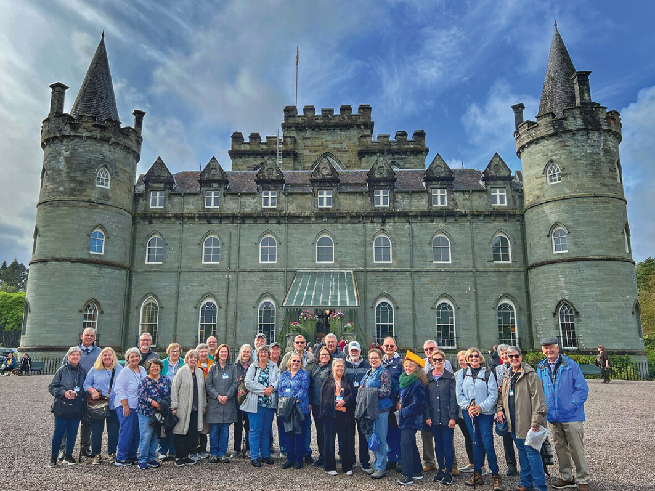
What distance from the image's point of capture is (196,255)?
2784 cm

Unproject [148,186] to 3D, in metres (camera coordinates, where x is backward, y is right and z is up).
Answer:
(-28.91, -10.70, 3.49)

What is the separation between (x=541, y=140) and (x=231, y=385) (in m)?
23.4

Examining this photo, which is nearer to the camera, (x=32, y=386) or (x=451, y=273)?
(x=32, y=386)

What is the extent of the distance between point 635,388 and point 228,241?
2079 cm

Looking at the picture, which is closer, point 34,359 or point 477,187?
point 34,359

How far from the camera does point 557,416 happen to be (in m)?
7.70

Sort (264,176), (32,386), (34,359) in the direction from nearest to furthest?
(32,386)
(34,359)
(264,176)

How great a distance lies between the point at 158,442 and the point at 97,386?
1.52 meters

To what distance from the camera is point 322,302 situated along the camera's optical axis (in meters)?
24.0

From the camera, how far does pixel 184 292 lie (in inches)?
1077

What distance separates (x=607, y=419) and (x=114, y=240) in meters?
24.2

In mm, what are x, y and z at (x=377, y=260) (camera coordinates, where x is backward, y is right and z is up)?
(-27461, 2837, -842)

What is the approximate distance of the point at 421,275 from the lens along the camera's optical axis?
27.1m

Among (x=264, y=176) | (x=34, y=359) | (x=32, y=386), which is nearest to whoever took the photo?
(x=32, y=386)

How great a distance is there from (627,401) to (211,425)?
45.8 feet

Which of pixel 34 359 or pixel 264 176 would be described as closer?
pixel 34 359

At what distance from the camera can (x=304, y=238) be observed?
91.2ft

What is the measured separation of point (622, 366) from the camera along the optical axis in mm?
22708

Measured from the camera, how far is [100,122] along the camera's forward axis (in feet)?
89.0

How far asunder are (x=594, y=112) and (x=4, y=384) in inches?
1214

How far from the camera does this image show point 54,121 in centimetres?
2686

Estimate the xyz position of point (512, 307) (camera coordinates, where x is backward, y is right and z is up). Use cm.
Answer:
(-2660, 1021, -339)
